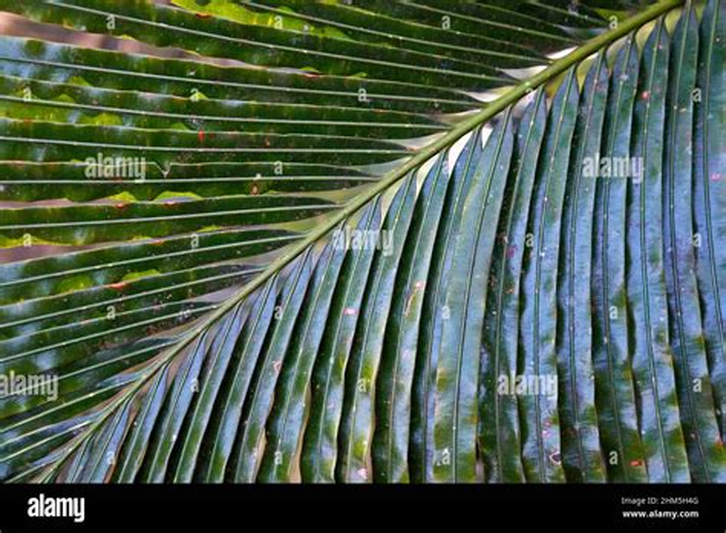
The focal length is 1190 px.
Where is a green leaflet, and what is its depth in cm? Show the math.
Pixel: (650, 276)
Edge pixels: (659, 23), (659, 478)
Size in pixels = 478 − 23 = 455 px
True size ≈ 42.0 cm
Depth = focal length × true size ÷ size in pixels = 1190 × 42.0 ÷ 455 = 109.8 cm
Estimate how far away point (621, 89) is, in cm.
115.7
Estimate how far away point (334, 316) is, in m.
1.156
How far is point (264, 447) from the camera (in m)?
1.134
